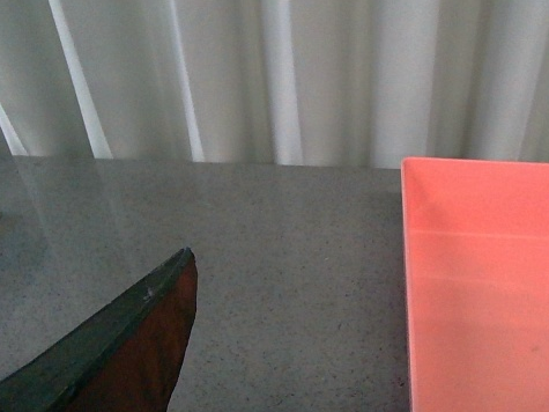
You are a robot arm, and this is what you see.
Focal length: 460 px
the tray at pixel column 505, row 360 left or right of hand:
right
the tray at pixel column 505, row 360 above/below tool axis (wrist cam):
down by 30 centimetres
